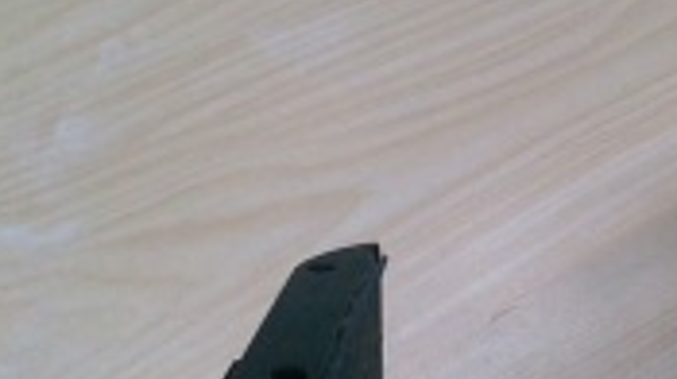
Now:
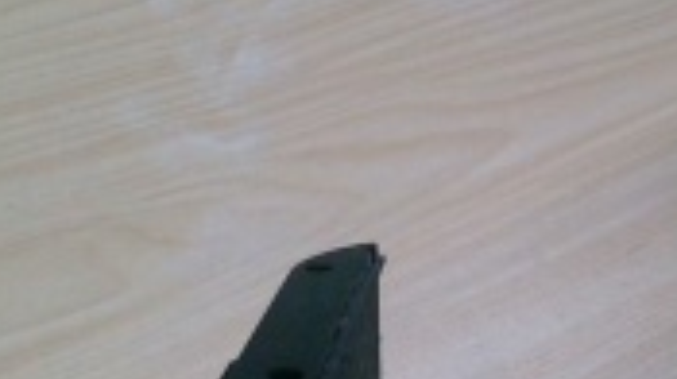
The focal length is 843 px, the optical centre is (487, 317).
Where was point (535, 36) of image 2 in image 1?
[390, 79]
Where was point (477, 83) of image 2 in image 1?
[326, 138]
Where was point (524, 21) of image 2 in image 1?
[377, 63]
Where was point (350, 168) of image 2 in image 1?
[182, 250]
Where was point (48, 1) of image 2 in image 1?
out of view
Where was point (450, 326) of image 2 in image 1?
out of view
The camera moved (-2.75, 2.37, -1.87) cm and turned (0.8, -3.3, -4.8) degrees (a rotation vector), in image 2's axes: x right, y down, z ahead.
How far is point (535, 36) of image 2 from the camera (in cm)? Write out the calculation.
Same point in image 1: (390, 79)
Lens distortion: small
Corrected for the turn = (390, 79) rotated by (-0.8, 3.3, 4.8) degrees = (459, 87)
Parallax in x = 459 - 535 = -76 px
Pixels from centre = 459 - 487 = -28 px
Depth = (focal length * move right - pixels from centre * move ahead) / parallax = (843 * (-2.75) - (-28) * (-1.87)) / (-76) = (-2318.25 - 52.36) / (-76) = -2370.61 / (-76) = 31.2 cm
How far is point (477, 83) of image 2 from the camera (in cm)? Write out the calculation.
Same point in image 1: (326, 138)
Lens distortion: small
Corrected for the turn = (326, 138) rotated by (-0.8, 3.3, 4.8) degrees = (391, 141)
Parallax in x = 391 - 477 = -86 px
Pixels from centre = 391 - 487 = -96 px
Depth = (focal length * move right - pixels from centre * move ahead) / parallax = (843 * (-2.75) - (-96) * (-1.87)) / (-86) = (-2318.25 - 179.52) / (-86) = -2497.77 / (-86) = 29.0 cm
